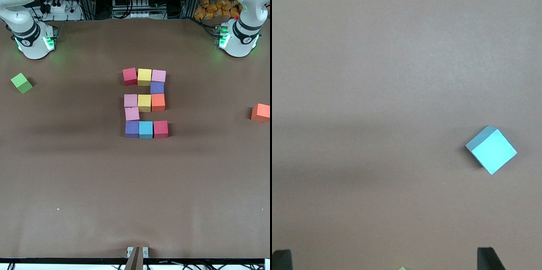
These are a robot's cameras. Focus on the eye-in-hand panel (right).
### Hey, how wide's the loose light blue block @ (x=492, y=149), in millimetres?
Approximately 63mm.

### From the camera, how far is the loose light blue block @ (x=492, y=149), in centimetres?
Approximately 55.5cm.

